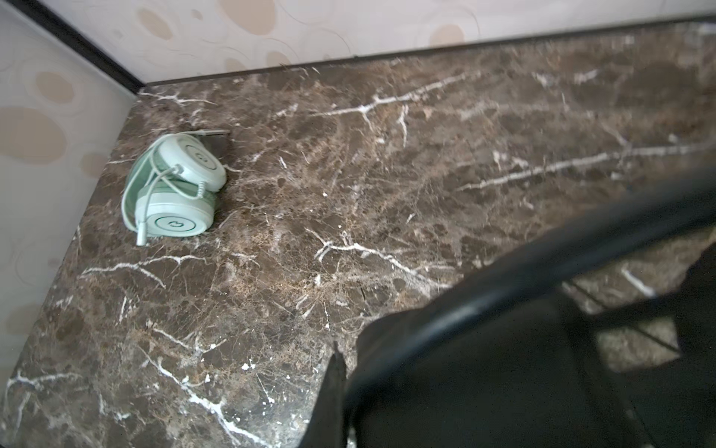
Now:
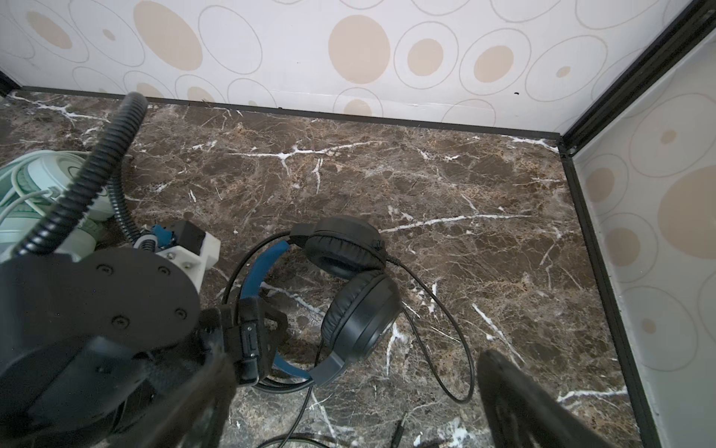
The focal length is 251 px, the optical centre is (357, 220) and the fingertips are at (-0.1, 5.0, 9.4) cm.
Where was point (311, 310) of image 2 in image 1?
[407, 272]
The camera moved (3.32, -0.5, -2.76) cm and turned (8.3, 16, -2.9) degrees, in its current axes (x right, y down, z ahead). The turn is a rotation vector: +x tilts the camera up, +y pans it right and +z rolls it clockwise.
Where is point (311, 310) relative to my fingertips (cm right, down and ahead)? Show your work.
Match in image 1: (407, 272)
Lens distortion: small
With the camera's turn undone = (407, 272) rotated by (-8.3, -16, 2.9) degrees = (333, 311)
Shift in x = 333 − 311 = 22 px
Pixels from centre = 333 − 357 = -24 px
Depth = (focal length × move right − pixels from centre × move ahead) ÷ shift = (251 × 3.32 − (-24) × (-2.76)) ÷ 22 = (833.32 − 66.24) ÷ 22 = 767.08 ÷ 22 = 34.9 cm
Right of the camera ≈ -6.5 cm
Down from the camera ≈ 11.7 cm
From the fingertips = (right, down, depth) − fingertips = (-6.5, 11.7, 34.9) − (-0.1, 5.0, 9.4) = (-6.4, 6.7, 25.5) cm
Between the fingers? no
